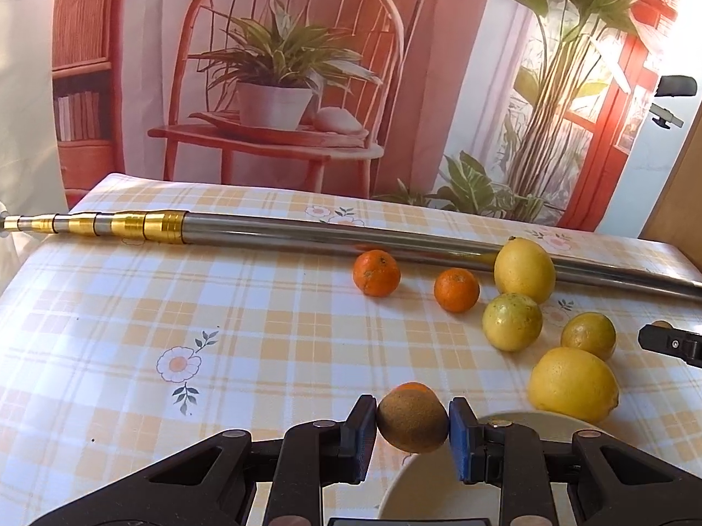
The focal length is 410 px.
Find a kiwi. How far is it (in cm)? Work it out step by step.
Position in the image: (412, 418)
Opposite edges: (412, 388), (412, 452)
Span in the image = 452 - 388 = 64 px
Actual span ≈ 2.2 cm
Depth = focal length × actual span / span in the image = 410 × 2.2 / 64 = 14.1 cm
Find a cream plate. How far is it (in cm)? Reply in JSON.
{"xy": [428, 490], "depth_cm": 19.8}
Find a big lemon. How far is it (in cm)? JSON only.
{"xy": [571, 381], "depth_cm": 24.3}
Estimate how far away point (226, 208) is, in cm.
39.3
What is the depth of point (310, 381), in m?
0.25
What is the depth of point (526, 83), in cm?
63.8
